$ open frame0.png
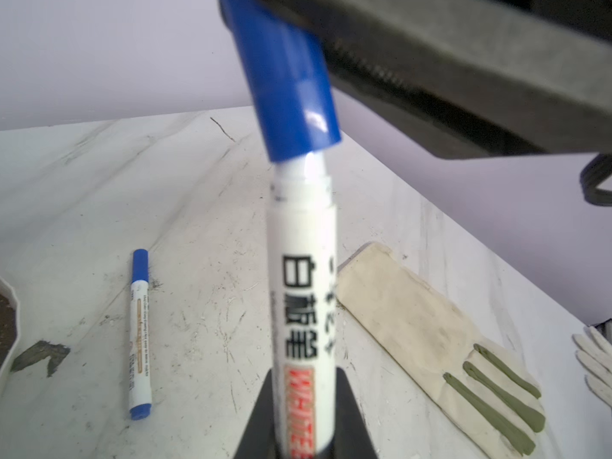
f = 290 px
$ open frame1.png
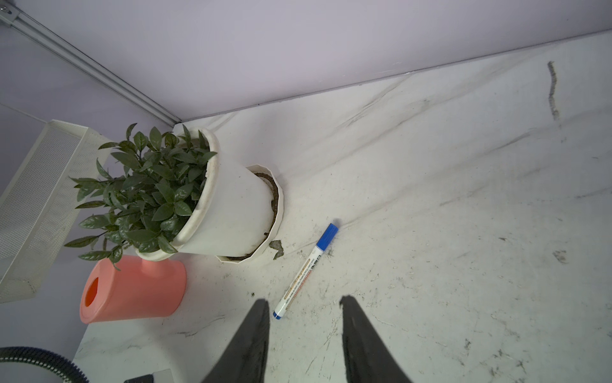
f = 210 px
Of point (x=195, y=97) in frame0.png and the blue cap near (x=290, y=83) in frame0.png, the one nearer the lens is the blue cap near (x=290, y=83) in frame0.png.
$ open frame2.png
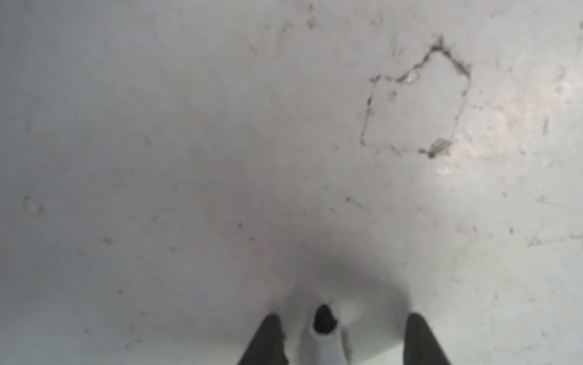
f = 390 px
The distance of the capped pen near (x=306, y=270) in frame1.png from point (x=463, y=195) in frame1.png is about 0.200 meters.
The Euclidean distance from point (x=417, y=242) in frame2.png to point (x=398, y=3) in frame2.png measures 0.050 meters.
